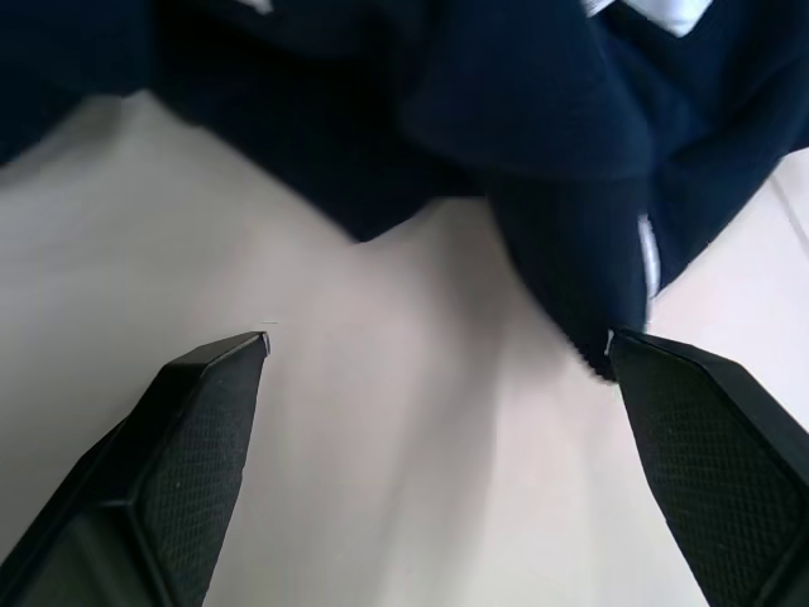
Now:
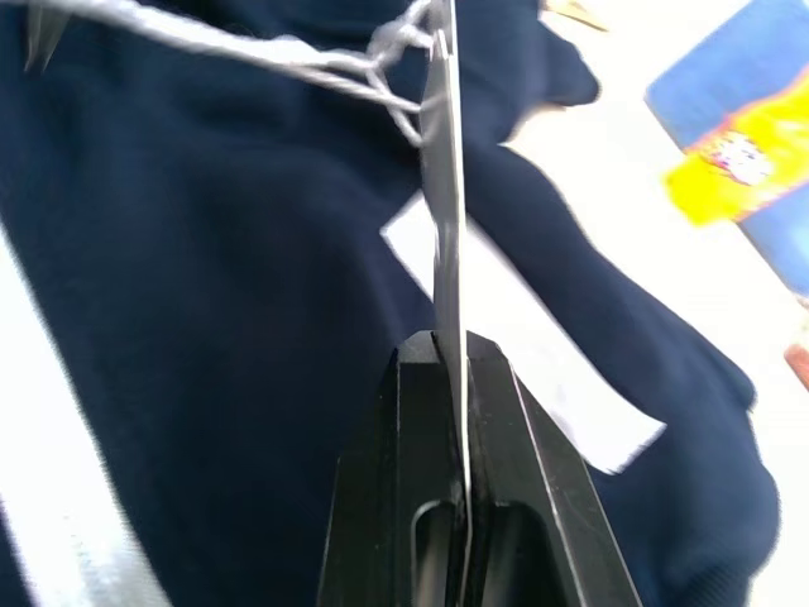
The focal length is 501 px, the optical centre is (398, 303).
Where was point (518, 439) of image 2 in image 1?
on the gripper
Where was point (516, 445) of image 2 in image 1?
on the gripper
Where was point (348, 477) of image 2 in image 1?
on the gripper
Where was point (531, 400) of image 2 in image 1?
on the gripper
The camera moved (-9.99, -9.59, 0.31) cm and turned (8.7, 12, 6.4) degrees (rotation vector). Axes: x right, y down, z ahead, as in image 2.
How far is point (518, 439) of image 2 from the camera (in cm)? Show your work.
Same point in image 1: it moves with the camera, so can't triangulate
Estimated depth: about 6.4 cm
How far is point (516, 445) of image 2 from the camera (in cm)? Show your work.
Same point in image 1: it moves with the camera, so can't triangulate
Estimated depth: about 6.3 cm
